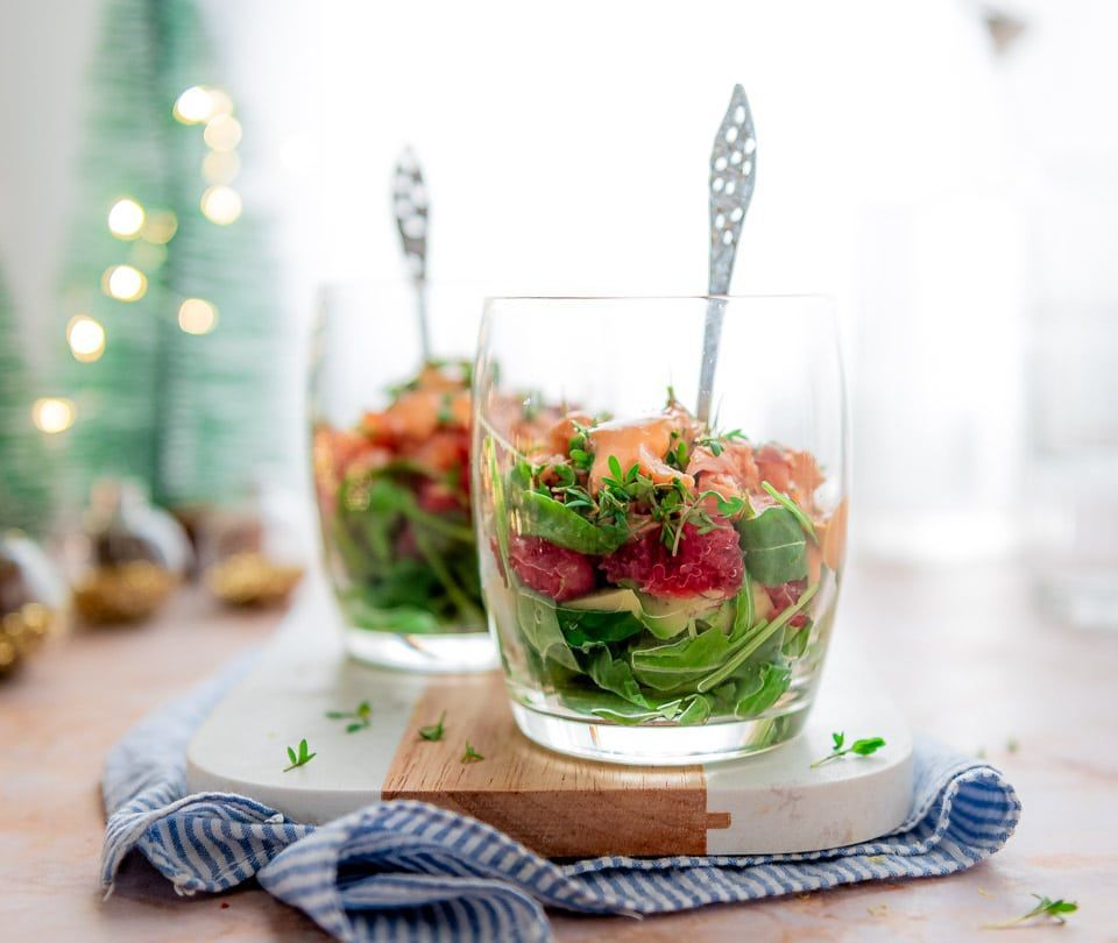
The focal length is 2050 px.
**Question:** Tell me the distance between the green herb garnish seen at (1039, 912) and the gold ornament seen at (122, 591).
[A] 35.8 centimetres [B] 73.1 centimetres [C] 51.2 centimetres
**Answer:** A

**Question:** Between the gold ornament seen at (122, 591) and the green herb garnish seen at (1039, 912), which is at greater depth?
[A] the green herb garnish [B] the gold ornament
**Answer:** B

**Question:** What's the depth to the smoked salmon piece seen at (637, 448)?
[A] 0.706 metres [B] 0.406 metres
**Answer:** B

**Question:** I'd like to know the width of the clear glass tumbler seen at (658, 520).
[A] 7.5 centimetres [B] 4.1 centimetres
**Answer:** A

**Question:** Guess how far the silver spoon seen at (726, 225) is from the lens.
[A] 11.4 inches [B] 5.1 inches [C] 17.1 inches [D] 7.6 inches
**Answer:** C

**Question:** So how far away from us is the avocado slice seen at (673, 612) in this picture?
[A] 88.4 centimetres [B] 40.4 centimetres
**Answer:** B

